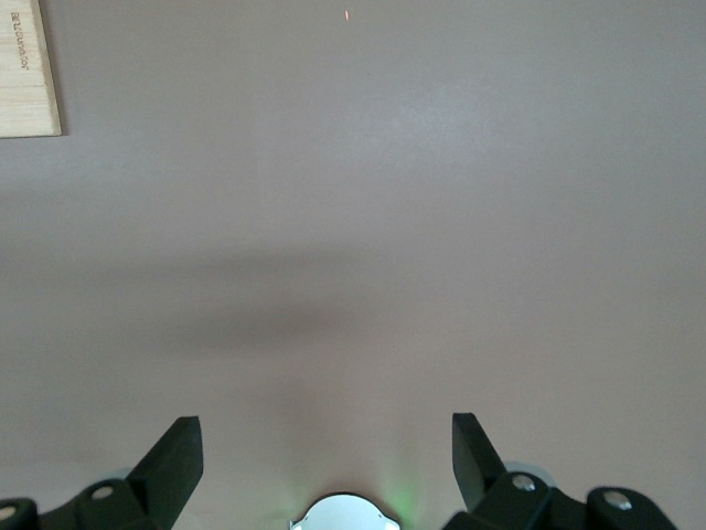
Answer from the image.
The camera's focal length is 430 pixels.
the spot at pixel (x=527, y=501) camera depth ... 9.7 cm
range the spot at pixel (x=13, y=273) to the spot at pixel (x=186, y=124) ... 36.4 cm
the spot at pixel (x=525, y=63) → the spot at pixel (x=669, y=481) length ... 70.5 cm
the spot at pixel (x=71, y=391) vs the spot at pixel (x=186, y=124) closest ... the spot at pixel (x=186, y=124)
